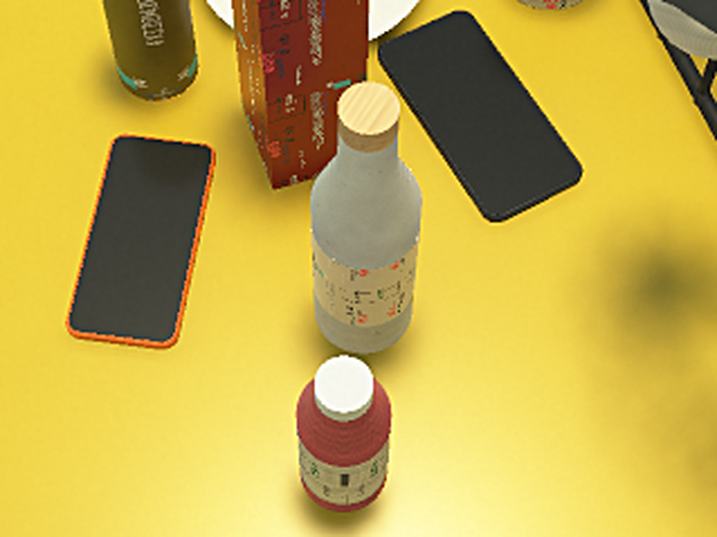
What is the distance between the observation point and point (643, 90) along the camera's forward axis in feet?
3.325

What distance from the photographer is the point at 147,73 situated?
97.2cm

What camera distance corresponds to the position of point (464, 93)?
1002 millimetres

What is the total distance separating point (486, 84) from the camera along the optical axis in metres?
1.005

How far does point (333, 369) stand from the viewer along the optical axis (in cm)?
78.1

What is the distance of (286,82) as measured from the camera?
87.1 centimetres

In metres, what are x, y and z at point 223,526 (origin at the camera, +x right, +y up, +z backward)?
(-0.077, -0.146, -0.881)

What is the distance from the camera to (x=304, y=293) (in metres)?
0.946

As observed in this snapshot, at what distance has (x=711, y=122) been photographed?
3.248 ft

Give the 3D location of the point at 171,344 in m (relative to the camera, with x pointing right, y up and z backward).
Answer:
(-0.112, -0.046, -0.926)

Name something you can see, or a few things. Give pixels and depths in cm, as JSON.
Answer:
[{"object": "phone", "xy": [142, 243], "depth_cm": 95.1}, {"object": "bottle", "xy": [365, 228], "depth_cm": 79.3}]
